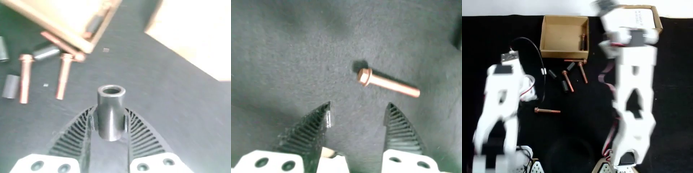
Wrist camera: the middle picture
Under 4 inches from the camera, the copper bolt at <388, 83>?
No
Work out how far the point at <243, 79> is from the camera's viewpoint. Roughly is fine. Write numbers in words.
Seven inches
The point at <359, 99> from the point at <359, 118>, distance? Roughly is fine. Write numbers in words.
One inch
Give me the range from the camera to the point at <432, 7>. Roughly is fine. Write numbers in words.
Six inches
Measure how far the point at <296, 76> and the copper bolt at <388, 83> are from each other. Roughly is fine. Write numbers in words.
Four inches
